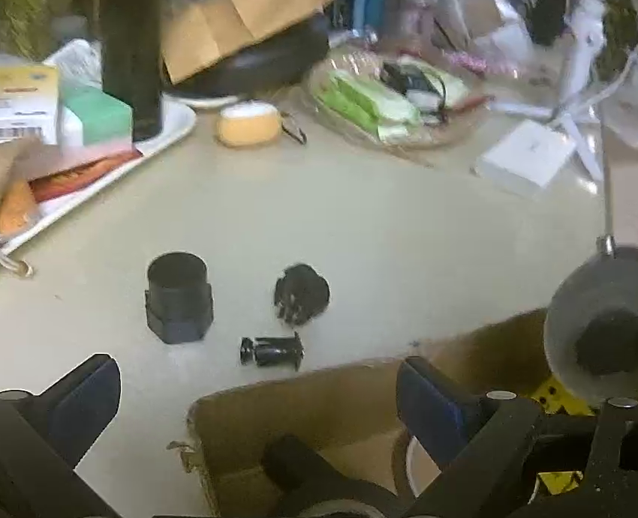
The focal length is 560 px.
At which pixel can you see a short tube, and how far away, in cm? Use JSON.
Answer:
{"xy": [178, 297], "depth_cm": 33.6}

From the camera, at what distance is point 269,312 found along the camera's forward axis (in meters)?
0.40

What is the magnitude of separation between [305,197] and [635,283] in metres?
0.36

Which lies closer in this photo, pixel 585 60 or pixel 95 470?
pixel 95 470

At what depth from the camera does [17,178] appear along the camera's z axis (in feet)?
1.25

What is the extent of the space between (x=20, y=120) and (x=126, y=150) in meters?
0.13

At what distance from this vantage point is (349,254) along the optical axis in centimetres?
45.5

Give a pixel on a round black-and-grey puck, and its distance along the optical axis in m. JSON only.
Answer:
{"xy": [609, 323], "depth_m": 0.184}

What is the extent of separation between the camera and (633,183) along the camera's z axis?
4.116 feet

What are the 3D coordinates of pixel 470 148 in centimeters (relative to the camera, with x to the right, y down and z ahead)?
(17.7, -12.6, 62.3)

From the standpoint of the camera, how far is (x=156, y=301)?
0.34m

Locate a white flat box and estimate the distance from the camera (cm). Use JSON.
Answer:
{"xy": [523, 157], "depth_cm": 58.0}

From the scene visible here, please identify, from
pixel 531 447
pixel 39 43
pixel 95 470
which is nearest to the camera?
pixel 531 447

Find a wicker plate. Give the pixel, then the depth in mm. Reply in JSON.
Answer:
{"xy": [383, 112], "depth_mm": 573}

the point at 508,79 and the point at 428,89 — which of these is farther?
the point at 508,79

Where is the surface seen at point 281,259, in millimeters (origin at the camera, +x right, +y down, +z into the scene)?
(-30, 0, 440)

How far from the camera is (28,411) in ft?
0.30

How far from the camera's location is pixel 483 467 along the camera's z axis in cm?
8.0

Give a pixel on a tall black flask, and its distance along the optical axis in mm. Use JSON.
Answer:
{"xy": [133, 31], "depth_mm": 486}

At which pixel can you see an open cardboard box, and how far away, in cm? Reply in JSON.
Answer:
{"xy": [249, 412], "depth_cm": 25.1}

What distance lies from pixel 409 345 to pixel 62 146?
33.9 centimetres

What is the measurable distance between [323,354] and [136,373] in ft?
0.41

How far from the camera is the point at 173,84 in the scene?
621mm
